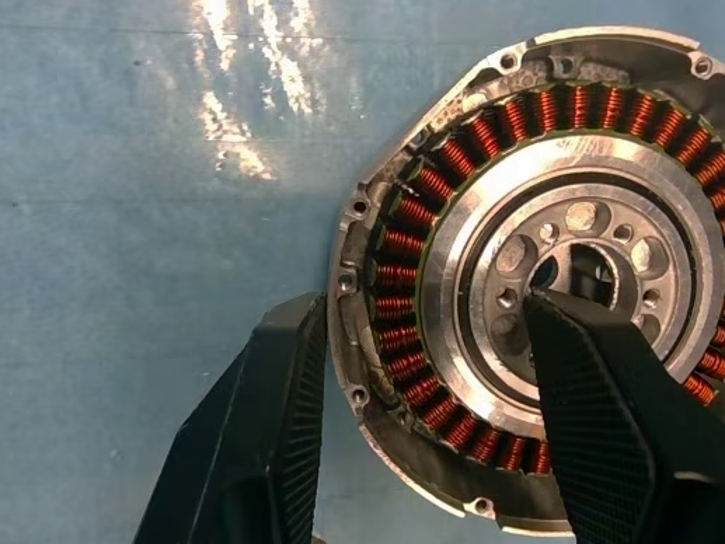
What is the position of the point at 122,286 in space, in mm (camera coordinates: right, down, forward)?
(-51, 3, 118)

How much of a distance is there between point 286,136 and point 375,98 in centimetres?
2.3

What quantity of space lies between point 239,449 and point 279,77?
86mm

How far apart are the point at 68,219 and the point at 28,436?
0.152ft

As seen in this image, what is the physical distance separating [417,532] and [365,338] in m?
0.059

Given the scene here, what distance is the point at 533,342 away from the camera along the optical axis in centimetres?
9.9

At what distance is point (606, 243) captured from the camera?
11.1 cm

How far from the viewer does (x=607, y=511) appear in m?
0.069

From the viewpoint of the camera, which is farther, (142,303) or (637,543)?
(142,303)

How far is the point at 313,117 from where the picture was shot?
0.125 metres

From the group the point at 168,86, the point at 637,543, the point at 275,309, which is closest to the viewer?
the point at 637,543

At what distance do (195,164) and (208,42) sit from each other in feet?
0.087

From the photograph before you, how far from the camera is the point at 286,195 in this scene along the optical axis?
0.409 feet

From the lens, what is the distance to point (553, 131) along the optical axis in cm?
10.7

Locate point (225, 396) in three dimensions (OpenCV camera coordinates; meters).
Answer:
(-0.017, 0.016, 0.071)

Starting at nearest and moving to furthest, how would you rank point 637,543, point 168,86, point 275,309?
point 637,543, point 275,309, point 168,86

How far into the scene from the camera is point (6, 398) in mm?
115

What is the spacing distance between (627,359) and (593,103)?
0.187ft

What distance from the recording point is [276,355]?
0.076 meters

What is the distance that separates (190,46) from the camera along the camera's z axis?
0.117 m

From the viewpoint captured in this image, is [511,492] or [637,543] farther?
[511,492]

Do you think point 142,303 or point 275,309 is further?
point 142,303

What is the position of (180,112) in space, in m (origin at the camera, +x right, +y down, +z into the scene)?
(-0.039, -0.034, 0.118)
